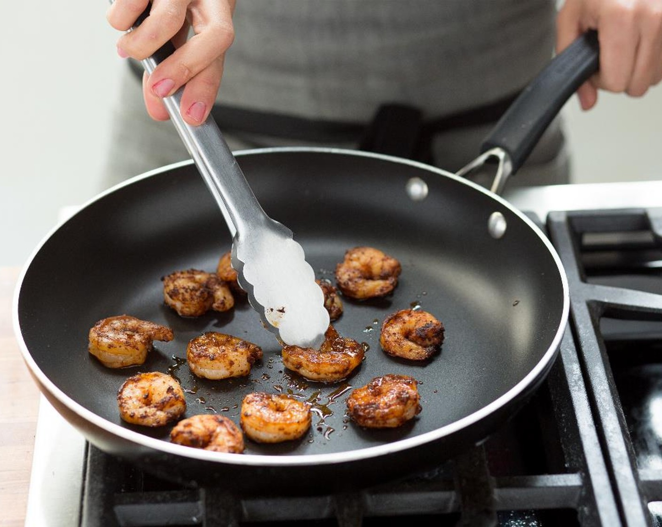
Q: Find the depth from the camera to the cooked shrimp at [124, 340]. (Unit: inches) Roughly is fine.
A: Approximately 25 in.
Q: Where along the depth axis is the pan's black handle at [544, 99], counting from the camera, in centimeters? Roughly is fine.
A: About 71 cm.
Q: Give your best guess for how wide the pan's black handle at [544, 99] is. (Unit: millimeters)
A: Somewhere near 24 mm.
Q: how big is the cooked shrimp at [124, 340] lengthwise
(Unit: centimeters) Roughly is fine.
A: About 5 cm.
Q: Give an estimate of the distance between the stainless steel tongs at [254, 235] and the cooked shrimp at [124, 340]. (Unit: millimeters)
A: Looks like 89 mm.
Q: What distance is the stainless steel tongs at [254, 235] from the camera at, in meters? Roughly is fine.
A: It's roughly 0.65 m from the lens.
